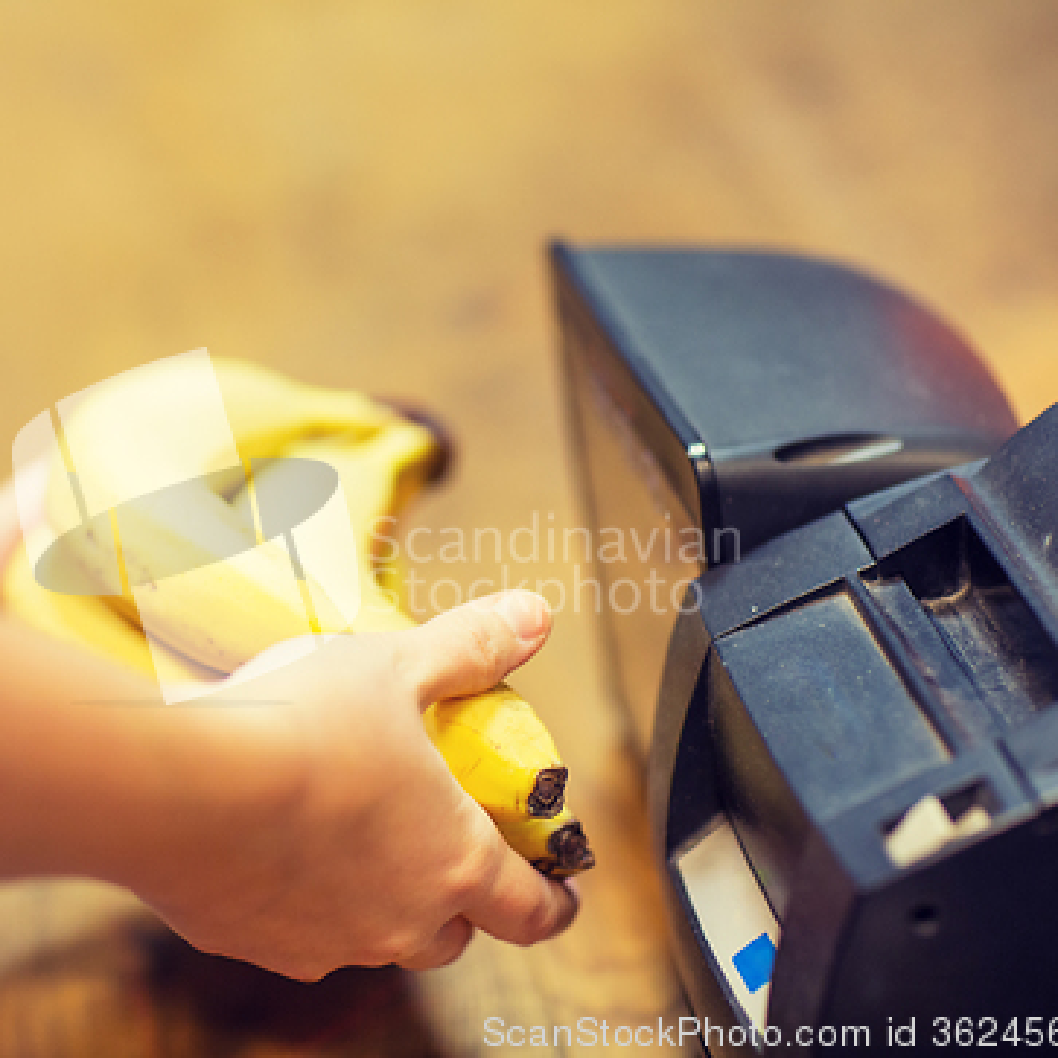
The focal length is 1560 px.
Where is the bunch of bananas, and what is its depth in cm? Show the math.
Position in the image: (263, 575)
Endpoints: (65, 424), (590, 855)
Size in the image = sqrt((590 - 65)^2 + (855 - 424)^2) = 679 px
Actual size: about 18.5 cm
Distance from the camera = focal length * actual size / size in the image = 1560 * 18.5 / 679 = 42.5 cm
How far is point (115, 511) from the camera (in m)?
0.42
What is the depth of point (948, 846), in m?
0.32
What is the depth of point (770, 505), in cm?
40.7
